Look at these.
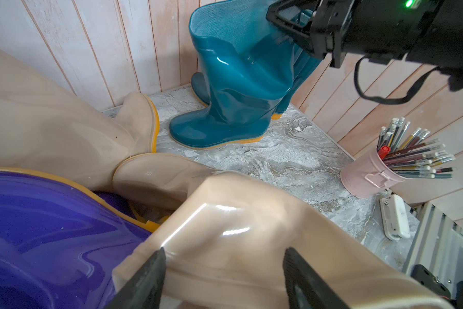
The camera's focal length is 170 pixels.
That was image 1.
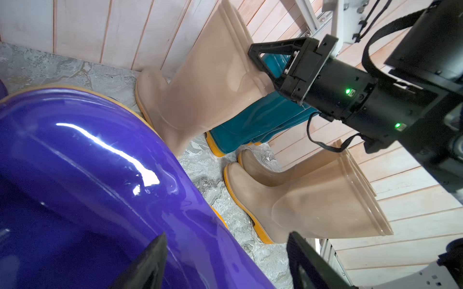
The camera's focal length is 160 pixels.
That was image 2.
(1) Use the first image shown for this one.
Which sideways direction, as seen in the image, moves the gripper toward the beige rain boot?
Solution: Left.
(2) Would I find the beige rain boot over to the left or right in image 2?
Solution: Right.
